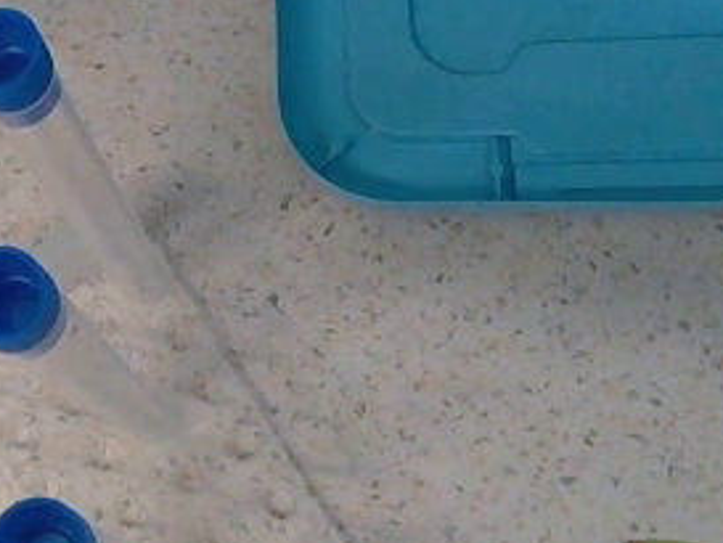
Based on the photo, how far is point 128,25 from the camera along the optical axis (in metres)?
0.345

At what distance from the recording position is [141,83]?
339mm

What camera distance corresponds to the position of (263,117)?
13.27 inches

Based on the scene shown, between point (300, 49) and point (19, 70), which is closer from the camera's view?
point (19, 70)

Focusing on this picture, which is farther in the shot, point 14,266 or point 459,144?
point 459,144

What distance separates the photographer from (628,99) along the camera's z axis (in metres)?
0.337

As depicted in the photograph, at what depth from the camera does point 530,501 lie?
1.013 feet

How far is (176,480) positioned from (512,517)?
9.6 cm

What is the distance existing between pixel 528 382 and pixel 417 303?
0.039m

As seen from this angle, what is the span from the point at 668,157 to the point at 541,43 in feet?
0.171

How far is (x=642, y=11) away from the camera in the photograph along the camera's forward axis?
345 mm

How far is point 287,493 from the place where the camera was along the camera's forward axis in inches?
12.04

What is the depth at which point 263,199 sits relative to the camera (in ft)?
1.081

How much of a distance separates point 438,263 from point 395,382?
3.9cm

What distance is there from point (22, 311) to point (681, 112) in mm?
241

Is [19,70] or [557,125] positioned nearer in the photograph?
[19,70]

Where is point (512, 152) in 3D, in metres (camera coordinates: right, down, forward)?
(0.045, -0.037, 0.332)

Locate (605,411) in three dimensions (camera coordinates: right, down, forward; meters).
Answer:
(0.068, 0.040, 0.316)

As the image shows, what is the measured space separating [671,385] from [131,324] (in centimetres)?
15.9

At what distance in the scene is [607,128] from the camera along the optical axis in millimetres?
334

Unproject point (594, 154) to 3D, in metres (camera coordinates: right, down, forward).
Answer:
(0.069, -0.036, 0.332)
